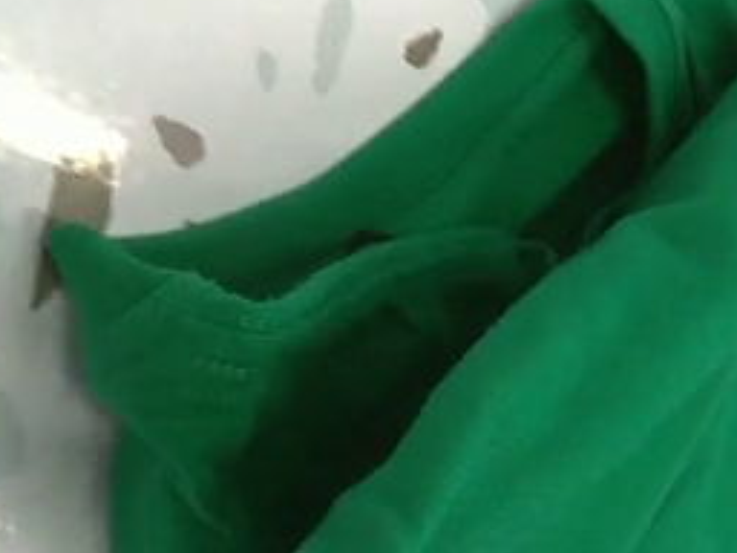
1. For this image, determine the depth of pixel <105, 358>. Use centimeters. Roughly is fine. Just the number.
18
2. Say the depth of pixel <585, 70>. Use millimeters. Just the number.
247
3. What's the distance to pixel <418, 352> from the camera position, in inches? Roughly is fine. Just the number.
9
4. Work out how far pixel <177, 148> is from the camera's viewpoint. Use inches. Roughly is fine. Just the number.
8
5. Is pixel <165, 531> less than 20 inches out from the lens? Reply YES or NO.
YES
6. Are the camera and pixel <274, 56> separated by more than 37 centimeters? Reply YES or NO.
NO
